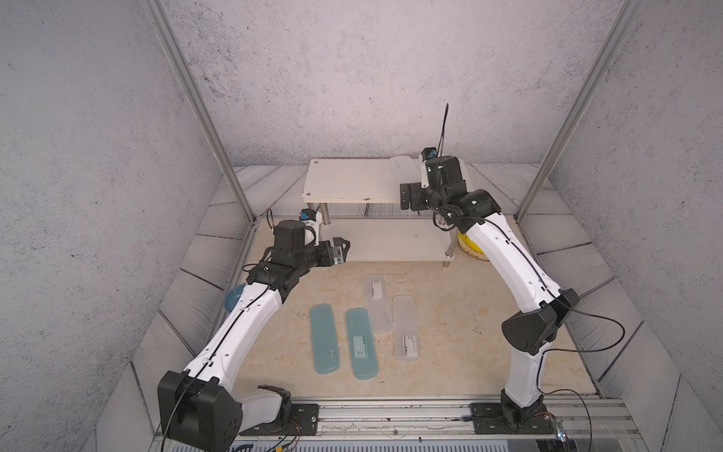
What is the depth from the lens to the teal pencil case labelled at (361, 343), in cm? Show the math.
True span ≈ 22.8 cm
Opposite edges: (356, 306), (366, 380)
Span in pixels = √((366 − 356)² + (380 − 306)²) = 75 px
Focal length ≈ 280 px
Depth = focal length × true span / span in pixels = 280 × 22.8 / 75 = 85.1 cm
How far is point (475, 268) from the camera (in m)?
1.069
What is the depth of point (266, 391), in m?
0.656
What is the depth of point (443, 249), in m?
1.030
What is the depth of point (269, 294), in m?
0.516
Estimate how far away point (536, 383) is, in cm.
60.1
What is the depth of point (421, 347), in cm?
87.3
